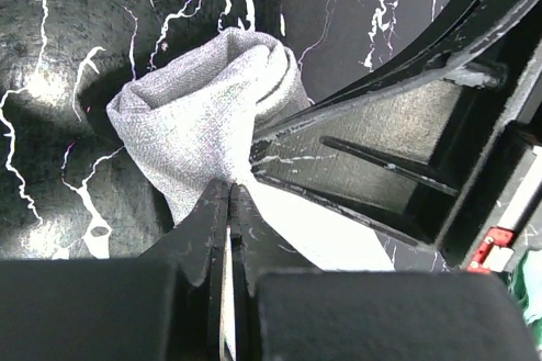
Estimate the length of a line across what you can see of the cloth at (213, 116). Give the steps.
Actual size ~ 7.0 cm
Opposite edges: (136, 163), (297, 66)
Size in the image = sqrt((297 - 136)**2 + (163 - 66)**2) = 188 px
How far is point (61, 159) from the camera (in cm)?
15.4
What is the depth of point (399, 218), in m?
0.157
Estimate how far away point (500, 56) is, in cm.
13.4
